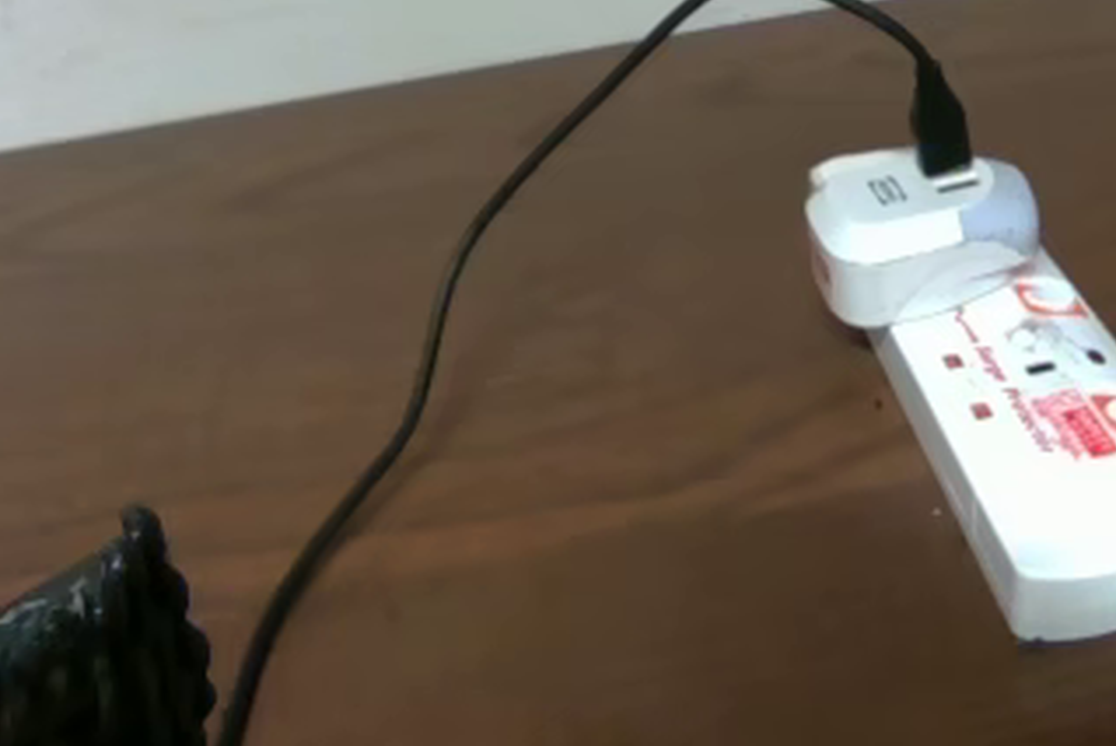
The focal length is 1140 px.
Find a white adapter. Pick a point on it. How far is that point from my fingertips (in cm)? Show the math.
Where the fingertips would meet: pixel (725, 625), depth ~ 9.5 cm
White adapter: pixel (921, 236), depth ~ 33.6 cm
Forward = object depth - fingertip depth = 33.6 - 9.5 = 24.1 cm
Right of the fingertips ~ 5.8 cm
Down from the fingertips ~ -2.6 cm
Straight-line distance = sqrt(forward**2 + right**2 + down**2) = sqrt(24.1**2 + 5.8**2 + (-2.6)**2) = 24.9 cm
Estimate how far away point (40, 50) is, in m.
0.569
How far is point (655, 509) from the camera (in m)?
0.325
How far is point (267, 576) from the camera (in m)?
0.322
